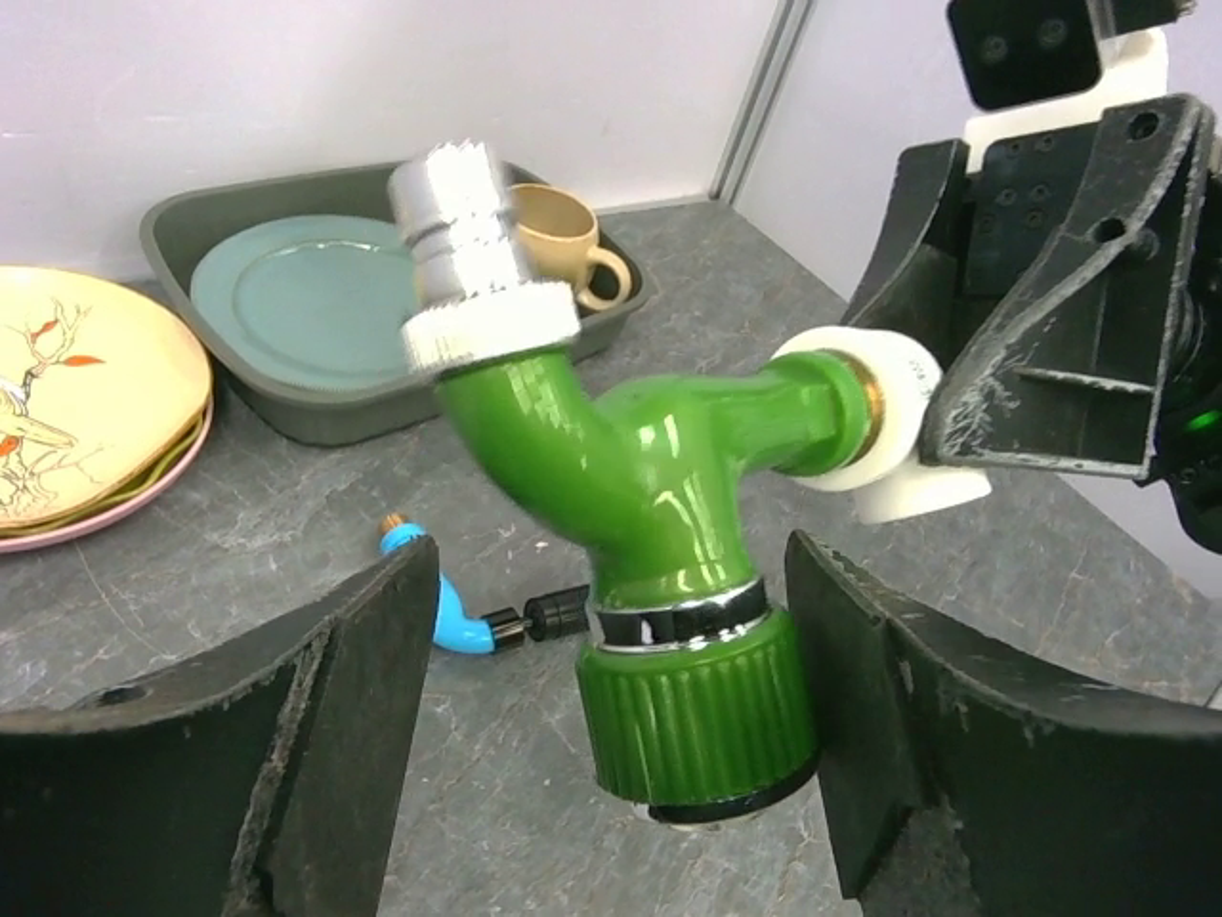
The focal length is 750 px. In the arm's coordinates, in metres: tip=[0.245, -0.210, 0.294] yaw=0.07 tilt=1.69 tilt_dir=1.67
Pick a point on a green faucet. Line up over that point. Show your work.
Green faucet: at (690, 667)
Going straight down, the gripper lands at: (613, 554)
Error right in the image ≈ 0.005 m
Error up in the image ≈ -0.037 m
Image right, in the arm's axes = (cos(yaw), sin(yaw)) = (cos(0.07), sin(0.07)) = (0.998, 0.070)
Image up, in the arm's axes = (-sin(yaw), cos(yaw)) = (-0.070, 0.998)
Move = error right · image right + error up · image up = 0.005 · (0.998, 0.070) + (-0.037) · (-0.070, 0.998) = (0.008, -0.037) m
Target = tip + move = (0.245, -0.210) + (0.008, -0.037) = (0.253, -0.247) m
Length of the move = √(0.008² + (-0.037)²) = 0.038 m
Lined up already (within 0.02 m)? 0.038 ≥ 0.02, so no
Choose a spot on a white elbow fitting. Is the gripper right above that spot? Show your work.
White elbow fitting: at (892, 488)
Going straight down, the gripper lands at: (613, 554)
Error right in the image ≈ 0.071 m
Error up in the image ≈ 0.034 m
Image right, in the arm's axes = (cos(yaw), sin(yaw)) = (cos(0.07), sin(0.07)) = (0.998, 0.070)
Image up, in the arm's axes = (-sin(yaw), cos(yaw)) = (-0.070, 0.998)
Move = error right · image right + error up · image up = 0.071 · (0.998, 0.070) + 0.034 · (-0.070, 0.998) = (0.068, 0.039) m
Target = tip + move = (0.245, -0.210) + (0.068, 0.039) = (0.313, -0.171) m
Length of the move = √(0.068² + 0.039²) = 0.078 m
Lined up (within 0.02 m)? 0.078 ≥ 0.02, so no
